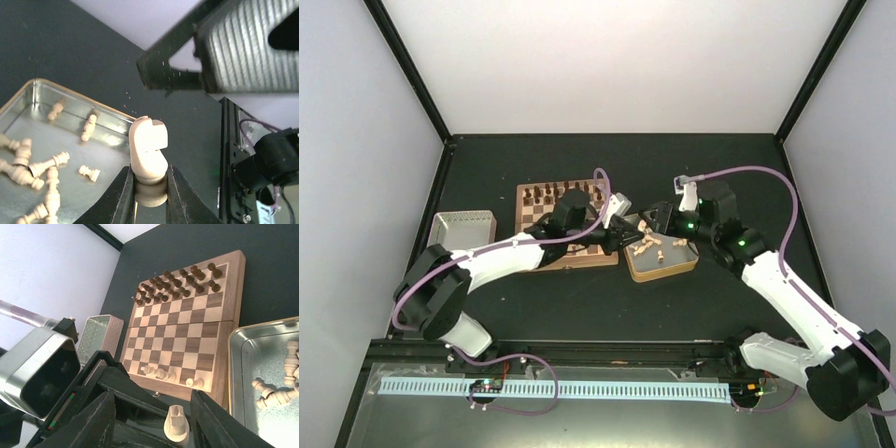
In the gripper's forward direction, the gap from the tips to the board at x=178, y=340 measures 259 mm.
Relative to the end effector, the board at x=178, y=340 falls on the right.
